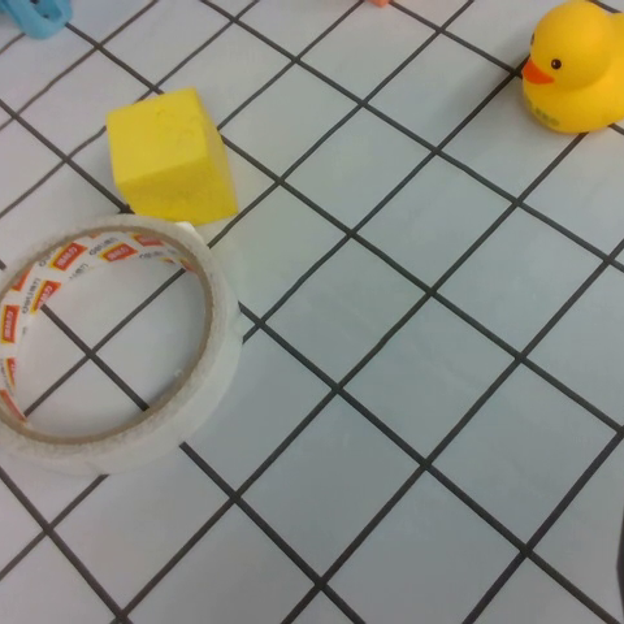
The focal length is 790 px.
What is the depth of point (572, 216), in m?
0.28
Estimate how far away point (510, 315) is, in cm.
26.5
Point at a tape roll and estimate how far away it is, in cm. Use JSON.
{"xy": [99, 341], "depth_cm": 28.2}
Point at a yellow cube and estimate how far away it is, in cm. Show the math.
Position in the image: (169, 156)
Opposite edges: (153, 97), (183, 220)
Apparent size = √((183 - 153)² + (220 - 97)²) = 127 px
Real size ≈ 4.4 cm
Distance = focal length · real size / apparent size = 790 · 4.4 / 127 = 27.4 cm
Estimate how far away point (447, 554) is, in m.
0.23
